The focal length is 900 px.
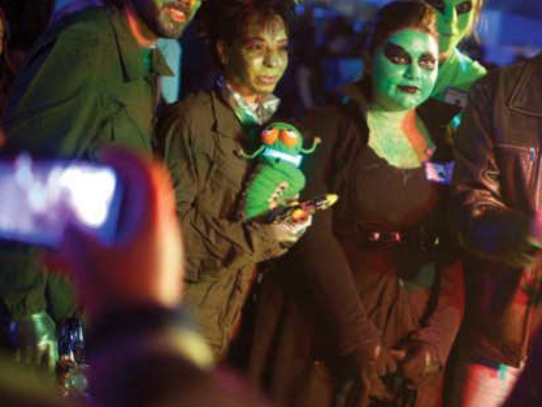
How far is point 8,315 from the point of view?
3.37m

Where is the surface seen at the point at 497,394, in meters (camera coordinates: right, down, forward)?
(0.89, 0.76, 3.55)

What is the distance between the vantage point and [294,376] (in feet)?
13.2

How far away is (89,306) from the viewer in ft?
3.76

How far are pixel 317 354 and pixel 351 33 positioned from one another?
26.3ft

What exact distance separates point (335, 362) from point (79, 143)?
1.47 m

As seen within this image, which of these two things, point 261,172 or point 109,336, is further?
point 261,172

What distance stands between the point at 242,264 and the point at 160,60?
934 mm

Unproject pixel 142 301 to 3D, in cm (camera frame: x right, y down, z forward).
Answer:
(-16, 12, 114)

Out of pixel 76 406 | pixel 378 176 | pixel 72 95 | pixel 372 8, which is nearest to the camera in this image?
pixel 76 406

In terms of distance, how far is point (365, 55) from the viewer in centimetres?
424

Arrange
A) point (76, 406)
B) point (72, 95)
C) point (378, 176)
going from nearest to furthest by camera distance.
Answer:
point (76, 406), point (72, 95), point (378, 176)

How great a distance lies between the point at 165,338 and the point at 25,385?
6.8 inches

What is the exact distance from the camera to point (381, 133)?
13.3 ft

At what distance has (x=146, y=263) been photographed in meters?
1.15

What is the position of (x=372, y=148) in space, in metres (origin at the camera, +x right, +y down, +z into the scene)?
(0.45, -0.24, 3.99)

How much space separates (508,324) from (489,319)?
0.30 ft

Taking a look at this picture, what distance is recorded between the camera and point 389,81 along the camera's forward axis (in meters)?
4.03

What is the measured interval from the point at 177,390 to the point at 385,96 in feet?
10.3

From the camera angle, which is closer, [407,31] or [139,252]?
[139,252]

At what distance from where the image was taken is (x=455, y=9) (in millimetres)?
4951

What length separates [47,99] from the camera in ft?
10.7

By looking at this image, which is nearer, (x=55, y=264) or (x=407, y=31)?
(x=55, y=264)
